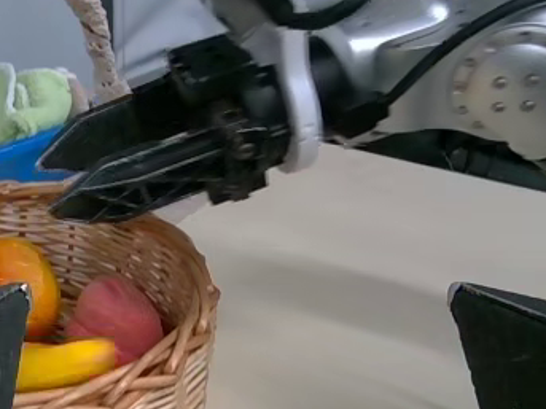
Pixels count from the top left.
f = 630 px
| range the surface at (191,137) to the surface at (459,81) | 12.3 cm |
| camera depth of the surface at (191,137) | 24.2 cm |
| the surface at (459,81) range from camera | 29.0 cm |
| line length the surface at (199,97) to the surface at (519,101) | 13.6 cm |
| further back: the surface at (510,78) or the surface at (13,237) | the surface at (13,237) |
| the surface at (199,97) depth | 25.6 cm |
